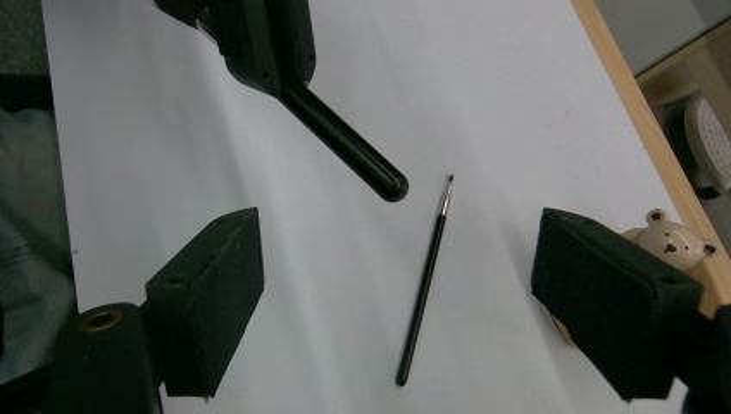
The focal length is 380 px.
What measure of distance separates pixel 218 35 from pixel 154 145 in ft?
0.324

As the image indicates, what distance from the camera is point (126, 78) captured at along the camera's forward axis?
0.216 meters

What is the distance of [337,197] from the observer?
0.795 feet

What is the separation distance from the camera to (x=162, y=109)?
0.218m

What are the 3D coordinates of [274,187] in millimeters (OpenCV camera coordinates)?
(-55, -12, 229)

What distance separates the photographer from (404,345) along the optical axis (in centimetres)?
22.7

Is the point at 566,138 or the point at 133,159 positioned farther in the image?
the point at 566,138

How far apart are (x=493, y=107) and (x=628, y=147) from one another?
0.171m

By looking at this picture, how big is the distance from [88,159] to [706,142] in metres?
2.002

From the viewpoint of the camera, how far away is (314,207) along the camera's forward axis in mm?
234

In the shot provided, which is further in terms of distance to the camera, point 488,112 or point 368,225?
point 488,112

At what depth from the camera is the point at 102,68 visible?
8.38 inches

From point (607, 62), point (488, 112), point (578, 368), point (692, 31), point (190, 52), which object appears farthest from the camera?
point (692, 31)

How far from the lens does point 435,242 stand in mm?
256

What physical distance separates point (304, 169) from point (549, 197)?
0.211 metres

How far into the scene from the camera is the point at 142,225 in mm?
195

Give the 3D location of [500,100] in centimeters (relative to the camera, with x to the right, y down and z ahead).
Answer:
(12.2, -9.5, 33.5)

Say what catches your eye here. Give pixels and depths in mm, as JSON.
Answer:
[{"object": "thin black paintbrush", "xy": [424, 285], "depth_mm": 242}, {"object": "rod", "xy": [345, 147], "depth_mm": 141}]
